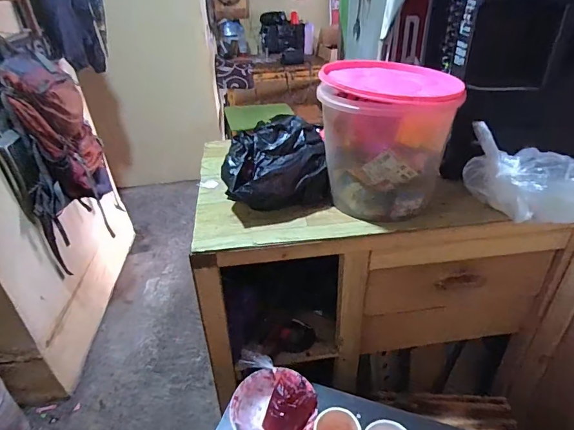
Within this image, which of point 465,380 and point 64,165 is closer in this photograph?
point 465,380

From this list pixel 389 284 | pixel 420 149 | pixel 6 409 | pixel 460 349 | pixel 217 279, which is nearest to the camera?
pixel 420 149

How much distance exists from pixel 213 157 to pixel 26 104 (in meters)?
0.901

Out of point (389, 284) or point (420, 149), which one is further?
point (389, 284)

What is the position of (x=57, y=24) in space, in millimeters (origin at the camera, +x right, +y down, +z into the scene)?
(-1113, -925, 1905)

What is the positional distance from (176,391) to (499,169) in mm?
1560

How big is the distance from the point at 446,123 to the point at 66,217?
173.8 cm

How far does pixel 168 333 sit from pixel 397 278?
146.2cm

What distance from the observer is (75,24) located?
2.034 m

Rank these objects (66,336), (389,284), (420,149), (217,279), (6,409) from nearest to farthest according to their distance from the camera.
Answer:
(420,149) < (217,279) < (389,284) < (6,409) < (66,336)

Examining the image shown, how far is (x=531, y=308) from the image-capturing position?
0.914 metres

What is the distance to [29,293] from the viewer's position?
1474 mm

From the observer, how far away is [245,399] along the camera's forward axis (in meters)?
0.733

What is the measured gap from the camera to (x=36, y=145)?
151.5 cm

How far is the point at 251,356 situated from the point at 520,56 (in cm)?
77.0

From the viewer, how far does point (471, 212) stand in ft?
2.983

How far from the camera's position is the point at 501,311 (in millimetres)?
924

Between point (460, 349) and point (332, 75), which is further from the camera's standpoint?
point (460, 349)

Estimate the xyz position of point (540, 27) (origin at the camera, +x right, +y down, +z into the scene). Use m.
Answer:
(0.454, -0.336, 0.702)

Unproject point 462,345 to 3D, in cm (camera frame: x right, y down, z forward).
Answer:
(49.0, 36.5, 109.8)

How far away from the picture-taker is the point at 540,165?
2.244 feet

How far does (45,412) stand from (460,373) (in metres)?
1.617

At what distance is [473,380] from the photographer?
1124mm
